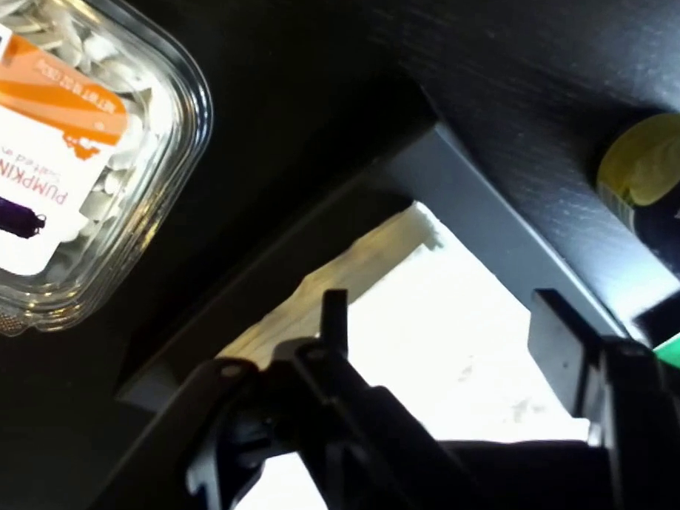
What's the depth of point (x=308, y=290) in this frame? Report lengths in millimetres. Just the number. 267
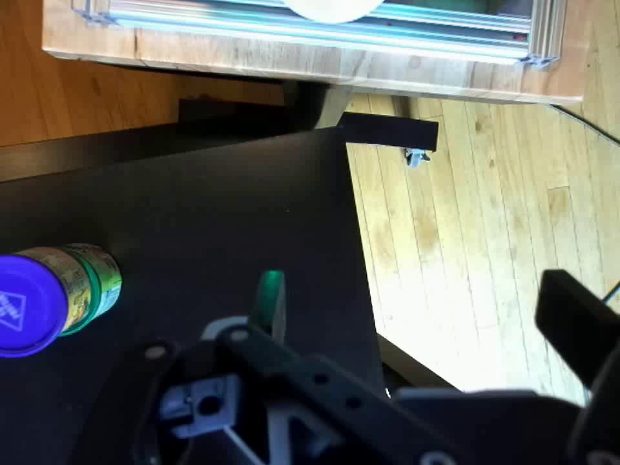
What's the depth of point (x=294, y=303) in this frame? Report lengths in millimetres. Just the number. 538
